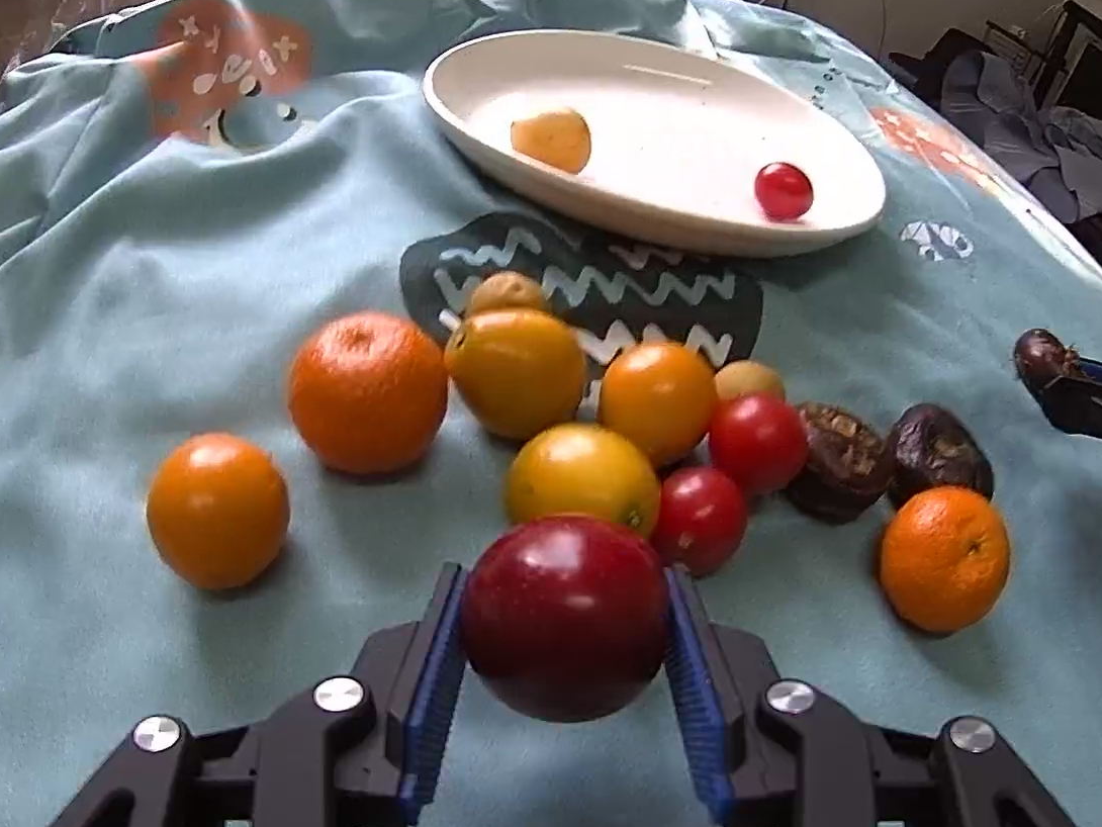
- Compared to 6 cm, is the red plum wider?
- no
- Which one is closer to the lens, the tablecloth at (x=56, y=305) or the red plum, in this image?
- The red plum is nearer.
